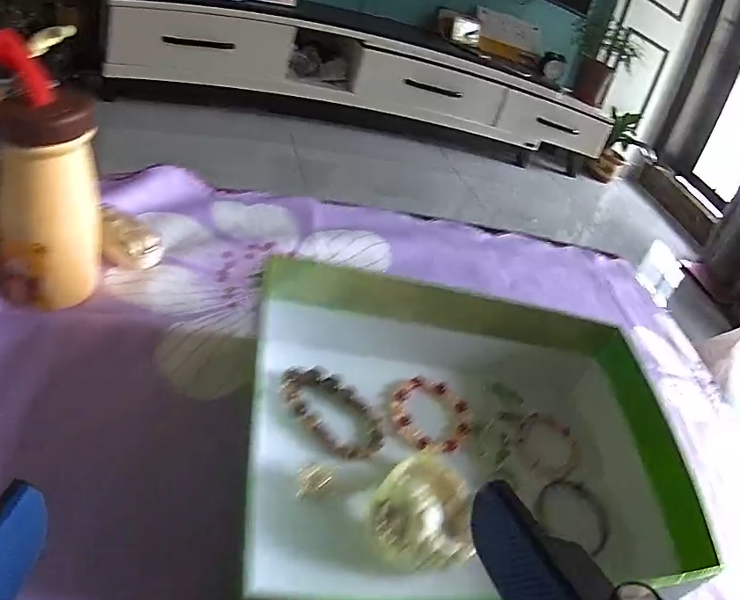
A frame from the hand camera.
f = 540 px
Q: What's the depth of the point at (99, 485) in this frame?
Options: 0.24 m | 0.17 m
A: 0.24 m
Q: Along the viewing direction, how far away is the point at (498, 125)?
Options: 7.24 m | 3.85 m | 2.04 m
A: 2.04 m
Q: Given the point at (382, 186) and the point at (602, 343), return the one farther from the camera.
Options: the point at (382, 186) | the point at (602, 343)
A: the point at (382, 186)
Q: Taking 1.2 m as the threshold, is the point at (706, 304) beyond it from the camera?
Options: Yes | No
A: Yes
